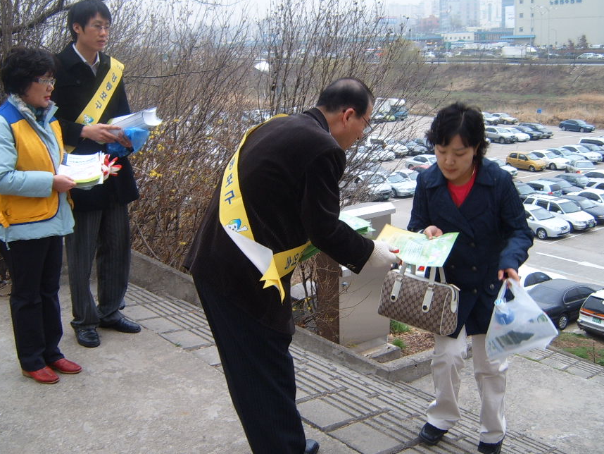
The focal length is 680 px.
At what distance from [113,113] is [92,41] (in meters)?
0.45

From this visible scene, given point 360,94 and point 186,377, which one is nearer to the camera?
point 360,94

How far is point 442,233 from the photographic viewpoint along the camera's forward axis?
350 centimetres

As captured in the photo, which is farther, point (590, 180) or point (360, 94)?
point (590, 180)

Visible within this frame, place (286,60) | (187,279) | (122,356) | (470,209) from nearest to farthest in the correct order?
1. (470,209)
2. (122,356)
3. (187,279)
4. (286,60)

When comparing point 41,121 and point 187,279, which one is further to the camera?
point 187,279

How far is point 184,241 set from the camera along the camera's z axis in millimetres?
7300

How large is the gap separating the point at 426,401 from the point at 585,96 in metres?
68.2

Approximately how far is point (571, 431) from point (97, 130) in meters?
4.02

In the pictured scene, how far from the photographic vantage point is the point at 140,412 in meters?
3.59

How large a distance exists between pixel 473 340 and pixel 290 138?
1.63 meters

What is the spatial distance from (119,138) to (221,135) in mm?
4588

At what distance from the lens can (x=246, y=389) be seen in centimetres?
276

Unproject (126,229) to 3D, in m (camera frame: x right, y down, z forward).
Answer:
(-1.14, 0.02, 4.44)

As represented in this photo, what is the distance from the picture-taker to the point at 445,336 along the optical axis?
3.50m

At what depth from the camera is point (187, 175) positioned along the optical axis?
7431 mm

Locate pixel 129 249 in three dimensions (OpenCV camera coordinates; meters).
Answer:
(-1.14, 0.15, 4.53)

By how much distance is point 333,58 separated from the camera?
27.9ft

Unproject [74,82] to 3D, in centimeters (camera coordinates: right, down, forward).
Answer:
(-136, -87, 407)

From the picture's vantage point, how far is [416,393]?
505 centimetres

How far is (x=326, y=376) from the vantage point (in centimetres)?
443

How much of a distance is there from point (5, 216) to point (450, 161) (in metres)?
2.29

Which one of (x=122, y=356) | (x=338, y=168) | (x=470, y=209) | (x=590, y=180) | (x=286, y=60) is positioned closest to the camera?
(x=338, y=168)
